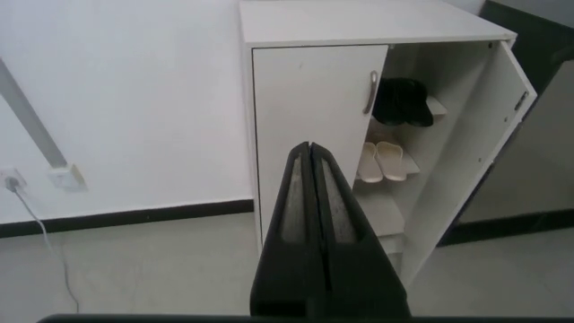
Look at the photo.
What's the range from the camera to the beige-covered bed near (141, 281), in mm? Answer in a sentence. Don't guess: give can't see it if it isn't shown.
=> can't see it
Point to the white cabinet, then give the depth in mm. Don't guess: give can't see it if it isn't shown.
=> (378, 23), 640mm
